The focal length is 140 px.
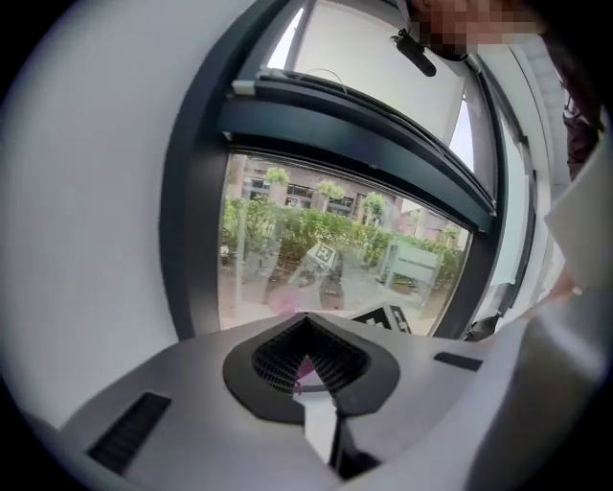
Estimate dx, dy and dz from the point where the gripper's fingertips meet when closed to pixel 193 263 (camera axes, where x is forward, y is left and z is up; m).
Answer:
(0.080, 0.181, 0.024)

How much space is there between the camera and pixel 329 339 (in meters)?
0.08

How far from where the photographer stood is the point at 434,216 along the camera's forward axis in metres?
0.37

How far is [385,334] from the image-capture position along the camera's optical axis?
66mm

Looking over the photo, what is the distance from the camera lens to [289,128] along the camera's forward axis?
7.04 inches

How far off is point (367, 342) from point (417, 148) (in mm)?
316

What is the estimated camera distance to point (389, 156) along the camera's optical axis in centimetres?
20.7

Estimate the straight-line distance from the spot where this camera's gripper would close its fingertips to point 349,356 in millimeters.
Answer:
51

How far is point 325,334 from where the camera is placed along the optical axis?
0.08 metres

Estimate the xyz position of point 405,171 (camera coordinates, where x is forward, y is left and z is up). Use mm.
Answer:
(218, -181, 133)

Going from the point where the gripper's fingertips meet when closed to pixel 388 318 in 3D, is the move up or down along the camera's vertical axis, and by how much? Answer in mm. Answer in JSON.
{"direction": "down", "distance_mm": 35}

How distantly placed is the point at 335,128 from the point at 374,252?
321 mm

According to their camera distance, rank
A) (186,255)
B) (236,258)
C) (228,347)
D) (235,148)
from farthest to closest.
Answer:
(236,258), (235,148), (186,255), (228,347)

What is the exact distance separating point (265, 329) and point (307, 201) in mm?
280

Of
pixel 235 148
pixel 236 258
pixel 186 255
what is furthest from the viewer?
pixel 236 258

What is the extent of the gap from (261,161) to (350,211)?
231 mm

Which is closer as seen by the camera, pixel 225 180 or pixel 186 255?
pixel 186 255

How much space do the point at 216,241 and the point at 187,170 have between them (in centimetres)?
15.8

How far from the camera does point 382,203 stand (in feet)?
1.11

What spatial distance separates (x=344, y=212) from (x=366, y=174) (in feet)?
0.34

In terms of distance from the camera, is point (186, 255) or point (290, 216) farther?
point (290, 216)

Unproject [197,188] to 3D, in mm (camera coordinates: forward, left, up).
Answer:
(167, 152, 78)

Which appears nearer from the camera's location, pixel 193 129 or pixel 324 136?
pixel 193 129

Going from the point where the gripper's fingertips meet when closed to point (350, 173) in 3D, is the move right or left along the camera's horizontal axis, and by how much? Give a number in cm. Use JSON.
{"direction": "right", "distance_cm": 8.0}

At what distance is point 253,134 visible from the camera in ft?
0.57

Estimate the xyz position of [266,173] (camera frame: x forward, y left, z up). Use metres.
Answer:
(0.282, 0.083, 0.150)

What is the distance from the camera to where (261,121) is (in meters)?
0.17
